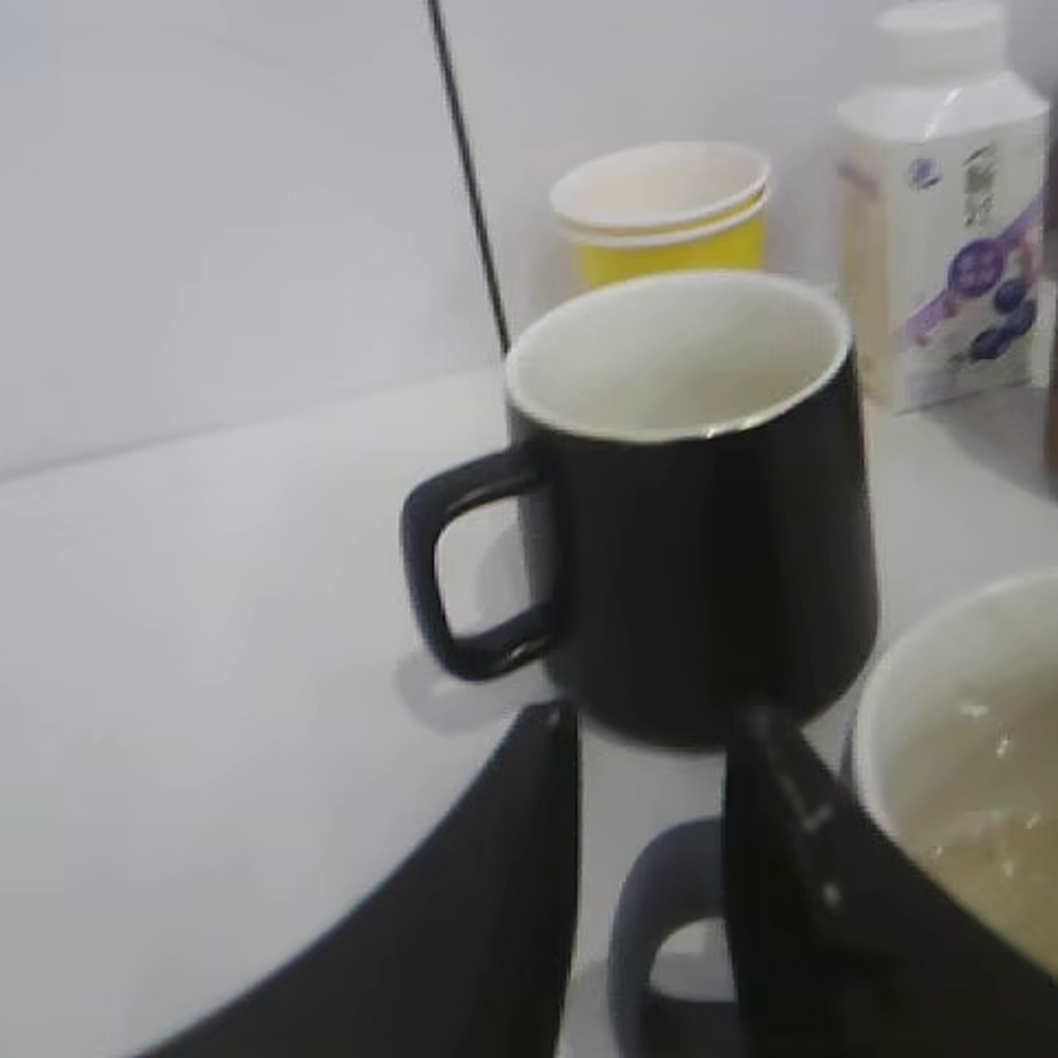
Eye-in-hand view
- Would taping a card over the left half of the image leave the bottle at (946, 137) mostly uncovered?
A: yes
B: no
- A
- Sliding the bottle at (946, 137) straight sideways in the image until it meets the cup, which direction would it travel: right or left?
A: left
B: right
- A
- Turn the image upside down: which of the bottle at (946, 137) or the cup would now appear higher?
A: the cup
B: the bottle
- A
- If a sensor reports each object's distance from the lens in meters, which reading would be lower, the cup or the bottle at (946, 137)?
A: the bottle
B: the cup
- B
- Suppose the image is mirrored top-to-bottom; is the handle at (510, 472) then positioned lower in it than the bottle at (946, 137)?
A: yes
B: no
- B
